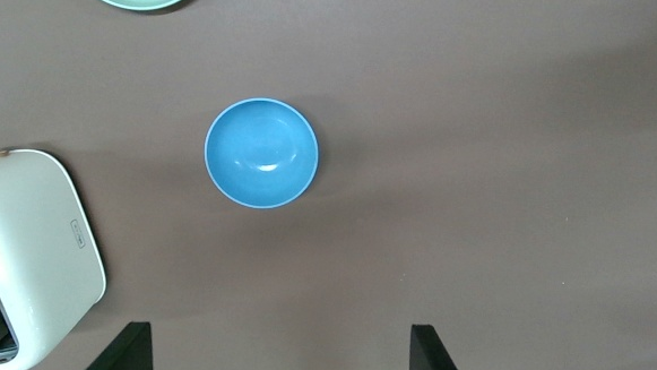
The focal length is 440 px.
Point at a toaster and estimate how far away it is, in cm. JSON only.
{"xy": [25, 269], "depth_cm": 45.6}
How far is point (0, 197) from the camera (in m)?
0.452
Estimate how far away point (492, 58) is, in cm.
54.3
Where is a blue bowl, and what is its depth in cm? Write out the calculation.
Pixel: (260, 146)
Opposite edges: (205, 153), (317, 153)
Span in pixels = 317 - 205 = 112 px
True span ≈ 13.5 cm
Distance = focal length · true span / span in pixels = 440 · 13.5 / 112 = 53.0 cm
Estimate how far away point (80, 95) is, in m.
0.551
